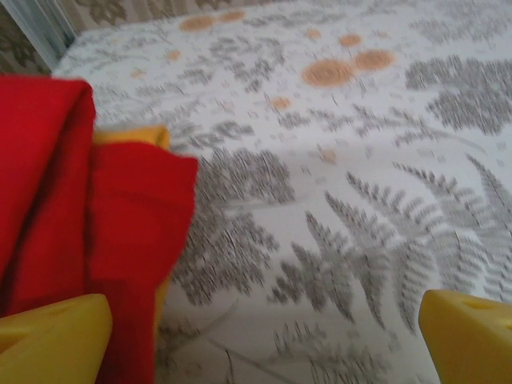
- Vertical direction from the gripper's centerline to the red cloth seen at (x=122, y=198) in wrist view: up
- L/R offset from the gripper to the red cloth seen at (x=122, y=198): 5.7 centimetres to the left
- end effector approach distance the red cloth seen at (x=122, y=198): 4.1 centimetres
